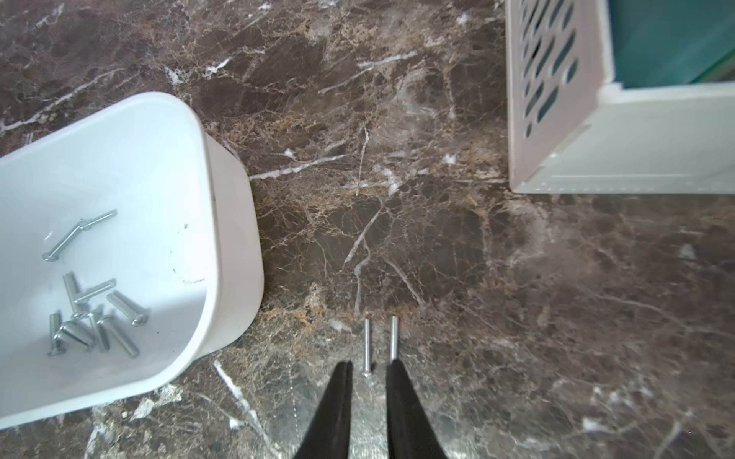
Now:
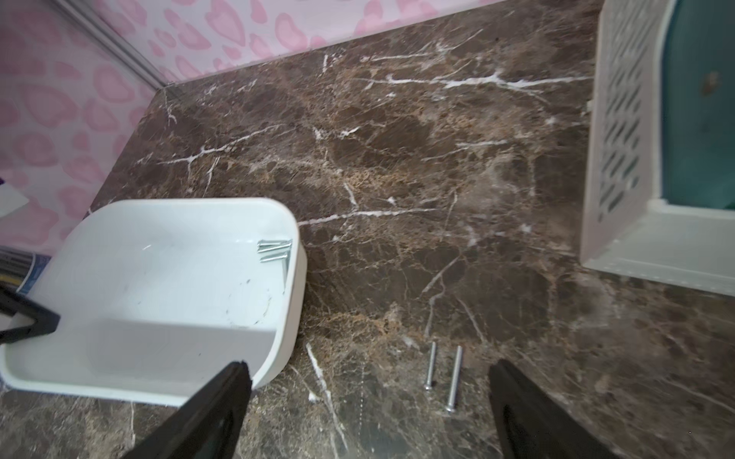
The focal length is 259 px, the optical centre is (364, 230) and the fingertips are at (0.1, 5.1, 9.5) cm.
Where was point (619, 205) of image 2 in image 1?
[552, 109]
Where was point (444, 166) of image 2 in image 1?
[347, 97]
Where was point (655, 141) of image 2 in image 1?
[598, 1]
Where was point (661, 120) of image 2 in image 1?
out of view
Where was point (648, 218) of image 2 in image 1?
[598, 115]
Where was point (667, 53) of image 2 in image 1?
out of view
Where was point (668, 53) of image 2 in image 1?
out of view
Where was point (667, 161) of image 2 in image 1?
[616, 29]
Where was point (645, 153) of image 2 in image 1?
[584, 24]
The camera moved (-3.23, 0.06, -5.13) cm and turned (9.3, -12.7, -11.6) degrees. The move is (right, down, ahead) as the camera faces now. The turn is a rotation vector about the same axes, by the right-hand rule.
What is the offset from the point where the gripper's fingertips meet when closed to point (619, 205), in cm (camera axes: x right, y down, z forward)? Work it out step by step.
Same point in image 1: (552, 109)
Lens distortion: small
Corrected for the turn = (552, 109) rotated by (-9.3, 12.7, 11.6) degrees = (665, 188)
Disparity in x = 665 - 619 = 46 px
Pixels from centre = 665 - 364 = 301 px
Depth = (focal length × move right - pixels from centre × move ahead) / disparity = (259 × (-3.23) - 301 × (-5.13)) / 46 = (-836.57 - (-1544.13)) / 46 = 707.56 / 46 = 15.4 cm
Right of the camera ≈ 15.2 cm
Down from the camera ≈ -1.3 cm
From the fingertips = (right, down, depth) - fingertips = (15.2, -1.3, 15.4) - (0.1, 5.1, 9.5) = (15.1, -6.4, 5.9) cm
Between the fingers? no
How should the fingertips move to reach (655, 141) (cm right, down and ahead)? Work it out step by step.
Same point in image 1: (598, 1)
Lens distortion: small
Corrected for the turn = (598, 1) rotated by (-9.3, 12.7, 11.6) degrees = (737, 79)
Disparity in x = 737 - 655 = 82 px
Pixels from centre = 737 - 364 = 373 px
Depth = (focal length × move right - pixels from centre × move ahead) / disparity = (259 × (-3.23) - 373 × (-5.13)) / 82 = (-836.57 - (-1913.49)) / 82 = 1076.92 / 82 = 13.1 cm
Right of the camera ≈ 14.8 cm
Down from the camera ≈ -4.2 cm
From the fingertips = (right, down, depth) - fingertips = (14.8, -4.2, 13.1) - (0.1, 5.1, 9.5) = (14.7, -9.3, 3.6) cm
Between the fingers? no
